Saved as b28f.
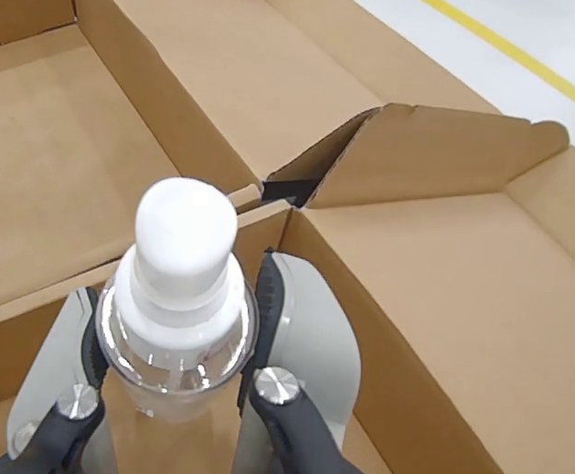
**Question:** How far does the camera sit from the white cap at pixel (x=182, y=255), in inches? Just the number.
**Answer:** 2.9

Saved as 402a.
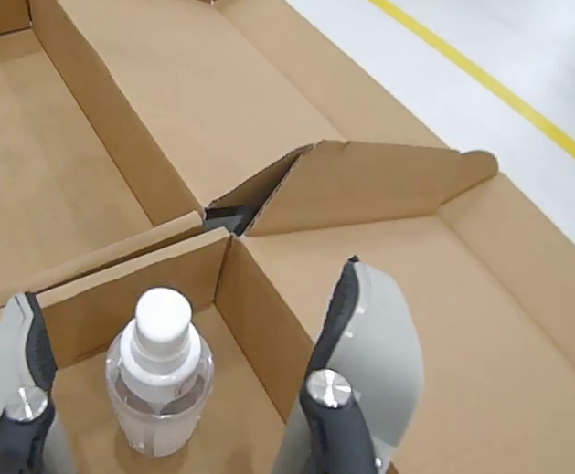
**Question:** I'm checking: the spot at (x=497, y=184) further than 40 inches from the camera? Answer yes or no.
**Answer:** No

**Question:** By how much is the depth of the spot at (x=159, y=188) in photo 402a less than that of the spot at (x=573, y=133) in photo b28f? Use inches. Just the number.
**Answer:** 49.4

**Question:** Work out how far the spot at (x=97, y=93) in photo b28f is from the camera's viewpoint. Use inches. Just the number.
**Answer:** 13.8

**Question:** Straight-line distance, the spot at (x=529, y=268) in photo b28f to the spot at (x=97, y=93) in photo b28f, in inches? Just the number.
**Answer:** 13.3

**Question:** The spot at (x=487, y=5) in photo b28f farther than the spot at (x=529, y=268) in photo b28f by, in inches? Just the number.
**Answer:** 66.4

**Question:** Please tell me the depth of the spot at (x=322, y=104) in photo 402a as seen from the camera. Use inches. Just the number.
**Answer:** 16.8

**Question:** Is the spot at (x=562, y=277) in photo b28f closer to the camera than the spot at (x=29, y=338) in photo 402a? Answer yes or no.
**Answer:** No

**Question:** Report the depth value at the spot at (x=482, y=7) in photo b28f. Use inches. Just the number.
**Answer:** 76.8

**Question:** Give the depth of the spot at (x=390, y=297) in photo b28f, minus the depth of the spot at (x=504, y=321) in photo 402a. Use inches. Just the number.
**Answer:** -4.3

